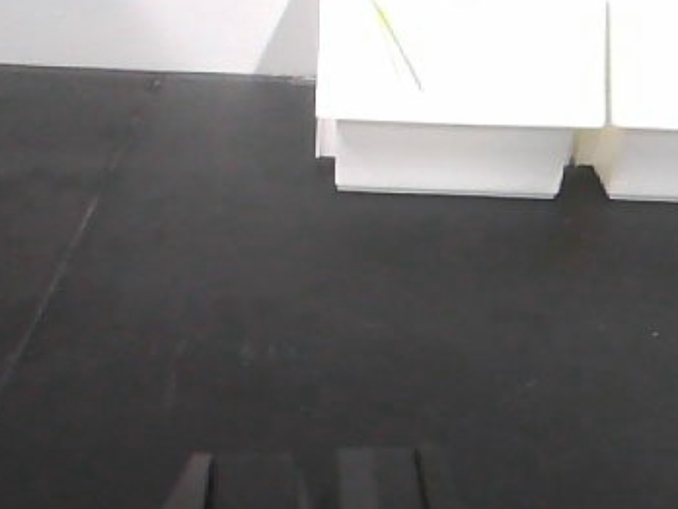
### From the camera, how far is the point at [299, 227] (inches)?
Close to 20.6 inches.

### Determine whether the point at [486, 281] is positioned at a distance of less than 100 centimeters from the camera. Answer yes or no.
Yes.

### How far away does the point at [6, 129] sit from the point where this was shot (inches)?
The depth is 24.6 inches.

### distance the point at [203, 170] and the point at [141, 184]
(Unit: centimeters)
About 4.0 centimeters, straight-line.

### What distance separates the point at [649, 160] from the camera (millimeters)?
550 millimeters or so.

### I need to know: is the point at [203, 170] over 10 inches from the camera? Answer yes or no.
Yes.

